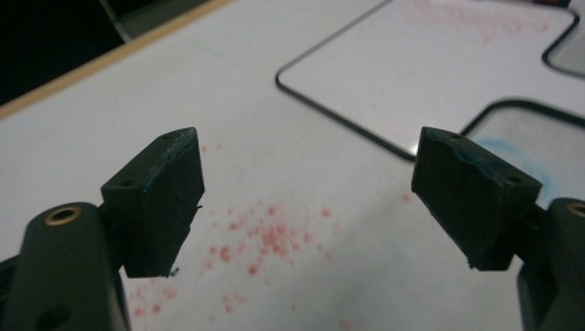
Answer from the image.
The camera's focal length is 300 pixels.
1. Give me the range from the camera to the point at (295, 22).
330 mm
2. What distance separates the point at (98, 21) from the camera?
1364 mm
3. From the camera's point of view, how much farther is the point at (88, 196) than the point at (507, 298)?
94 mm
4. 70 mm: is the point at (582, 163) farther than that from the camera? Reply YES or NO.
YES
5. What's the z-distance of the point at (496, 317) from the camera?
121 mm
